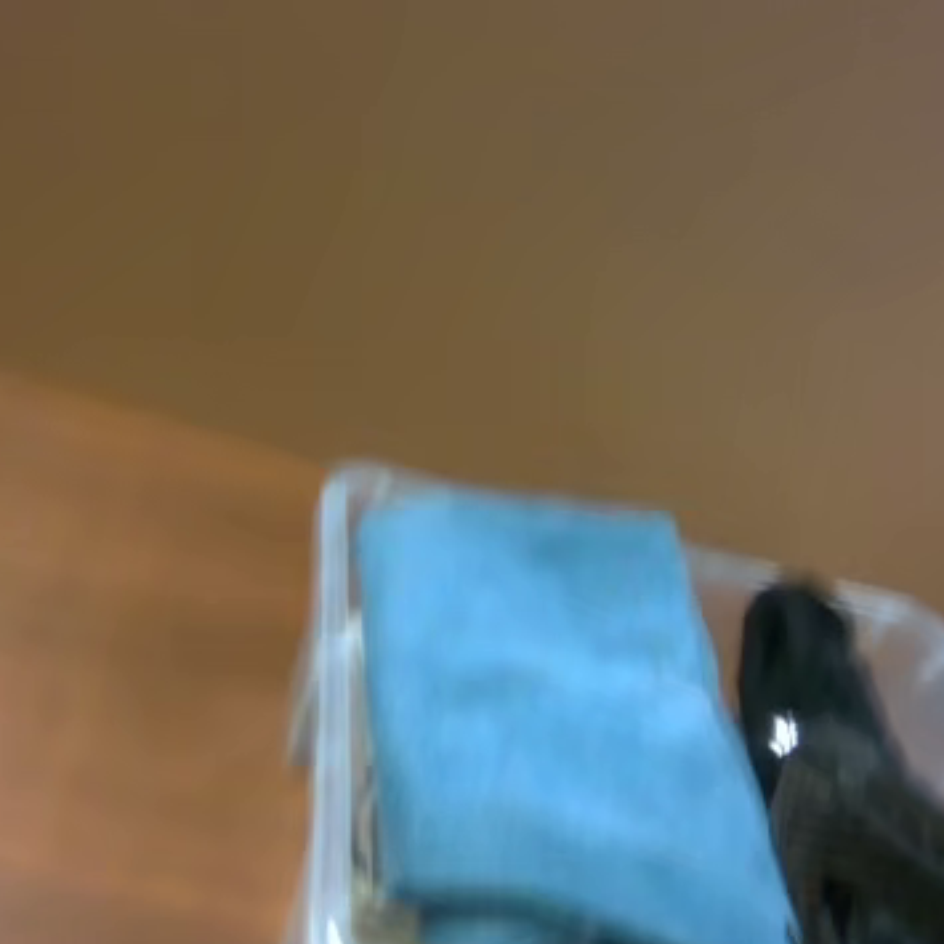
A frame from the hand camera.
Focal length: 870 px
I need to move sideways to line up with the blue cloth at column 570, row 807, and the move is 7.5cm right.
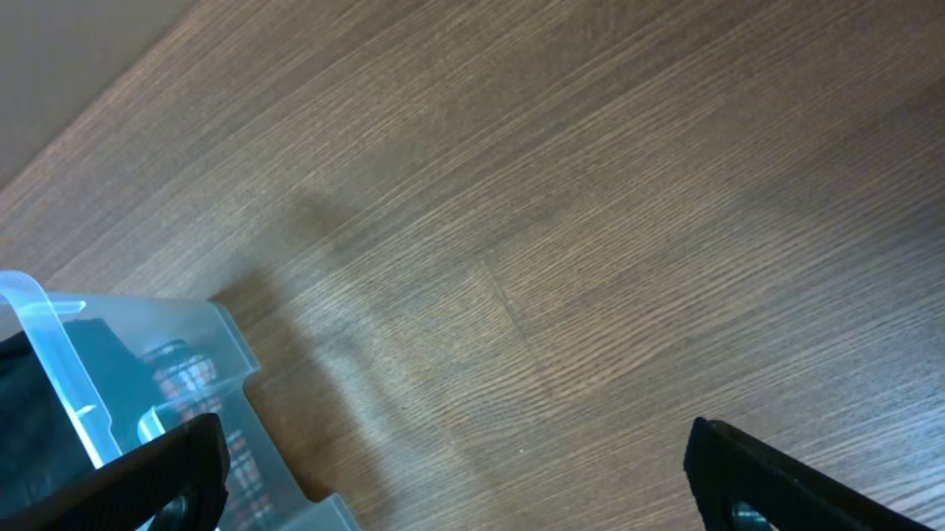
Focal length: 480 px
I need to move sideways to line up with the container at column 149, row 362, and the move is 19.7cm left.
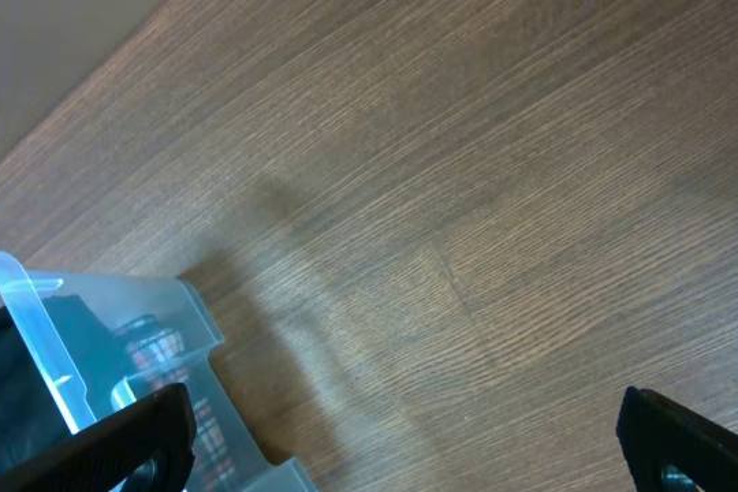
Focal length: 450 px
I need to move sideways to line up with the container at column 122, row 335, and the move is 19.6cm left.
